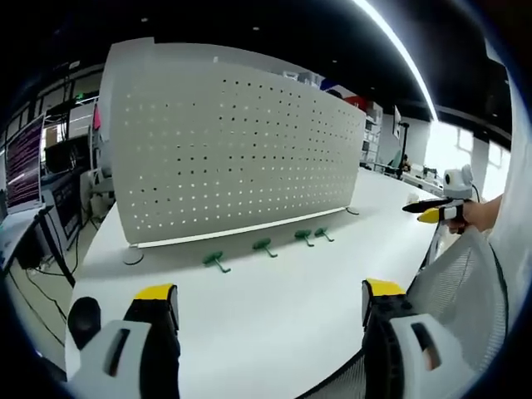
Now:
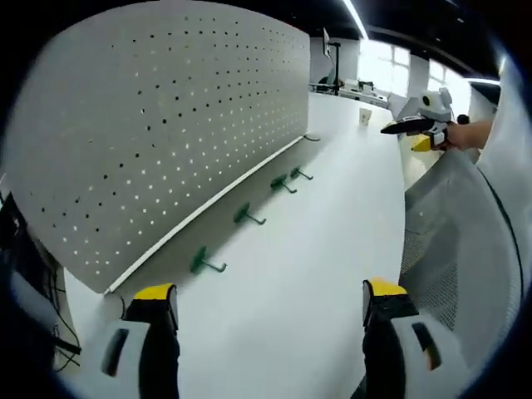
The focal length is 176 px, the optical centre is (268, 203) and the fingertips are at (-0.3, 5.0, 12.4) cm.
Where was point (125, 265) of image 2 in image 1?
[158, 237]
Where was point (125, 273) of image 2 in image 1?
[155, 242]
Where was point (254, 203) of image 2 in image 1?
[275, 242]
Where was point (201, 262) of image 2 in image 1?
[214, 260]
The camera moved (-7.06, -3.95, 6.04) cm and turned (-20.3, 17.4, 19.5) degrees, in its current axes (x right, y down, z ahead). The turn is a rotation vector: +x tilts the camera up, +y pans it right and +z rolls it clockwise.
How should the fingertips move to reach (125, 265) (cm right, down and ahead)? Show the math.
In image 1: (158, 237)
Lens distortion: too large to triangulate
Depth by eye ≈ 19.8 cm
Right of the camera ≈ -23.0 cm
Down from the camera ≈ 9.9 cm
Offset = (right, down, depth) − fingertips = (-23.0, 9.9, 19.8) − (-0.3, 5.0, 12.4) = (-22.7, 4.9, 7.4) cm
Between the fingers? no
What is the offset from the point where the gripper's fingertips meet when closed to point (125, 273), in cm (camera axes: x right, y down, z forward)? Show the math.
In image 1: (155, 242)
Lens distortion: too large to triangulate
Depth by eye ≈ 20.1 cm
Right of the camera ≈ -23.6 cm
Down from the camera ≈ 11.5 cm
Offset = (right, down, depth) − fingertips = (-23.6, 11.5, 20.1) − (-0.3, 5.0, 12.4) = (-23.3, 6.5, 7.7) cm
Between the fingers? no
